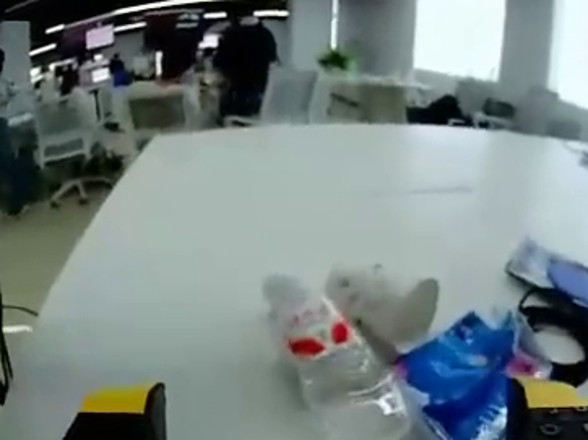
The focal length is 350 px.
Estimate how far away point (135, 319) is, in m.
0.300
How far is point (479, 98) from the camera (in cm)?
269.1
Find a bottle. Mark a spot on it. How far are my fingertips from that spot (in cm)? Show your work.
Where the fingertips would meet: pixel (318, 372), depth ≈ 12.4 cm
Bottle: pixel (350, 390), depth ≈ 20.5 cm
Forward = object depth - fingertip depth = 20.5 - 12.4 = 8.1 cm
Right of the fingertips ≈ 1.8 cm
Down from the fingertips ≈ 4.5 cm
Distance = √(forward² + right² + down²) = √(8.1² + 1.8² + 4.5²) = 9.4 cm
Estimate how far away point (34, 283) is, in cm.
153.4
